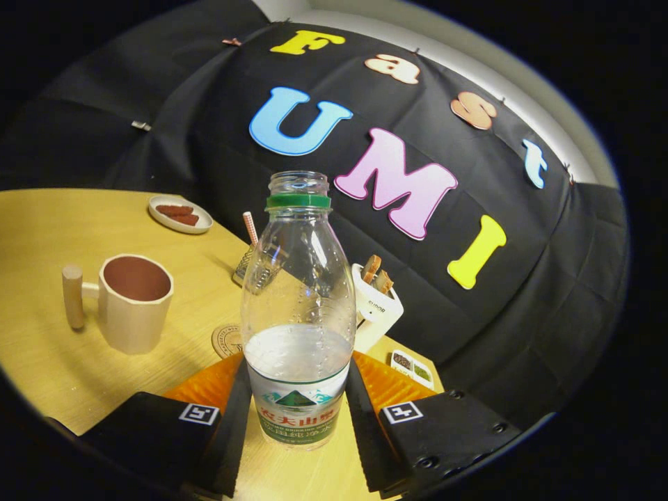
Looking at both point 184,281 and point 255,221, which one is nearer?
point 184,281

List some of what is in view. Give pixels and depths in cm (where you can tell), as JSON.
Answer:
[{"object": "clear plastic water bottle", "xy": [298, 306]}, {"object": "pale faceted mug", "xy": [134, 303], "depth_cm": 12.7}, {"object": "round coaster", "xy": [227, 342], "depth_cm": 25.6}]

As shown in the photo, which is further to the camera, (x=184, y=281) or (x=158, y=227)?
(x=158, y=227)

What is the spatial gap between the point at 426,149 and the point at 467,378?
38.70 inches

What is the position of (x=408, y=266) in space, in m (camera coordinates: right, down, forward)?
(0.246, 0.056, 0.724)

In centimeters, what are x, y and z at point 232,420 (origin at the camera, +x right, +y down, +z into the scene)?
(-3.5, 7.4, 5.5)

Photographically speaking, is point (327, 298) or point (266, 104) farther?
point (266, 104)

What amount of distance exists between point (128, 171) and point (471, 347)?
1.699 m

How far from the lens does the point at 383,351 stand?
0.533 m

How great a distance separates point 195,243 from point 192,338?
0.366 meters

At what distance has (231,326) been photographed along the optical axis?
29.3 centimetres

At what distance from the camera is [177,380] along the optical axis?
0.155 metres

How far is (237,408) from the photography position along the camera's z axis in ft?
0.217

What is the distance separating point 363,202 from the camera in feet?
2.308

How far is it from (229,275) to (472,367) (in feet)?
3.112

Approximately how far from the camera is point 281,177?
0.096m

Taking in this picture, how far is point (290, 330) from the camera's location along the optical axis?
88mm

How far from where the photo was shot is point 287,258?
0.091m
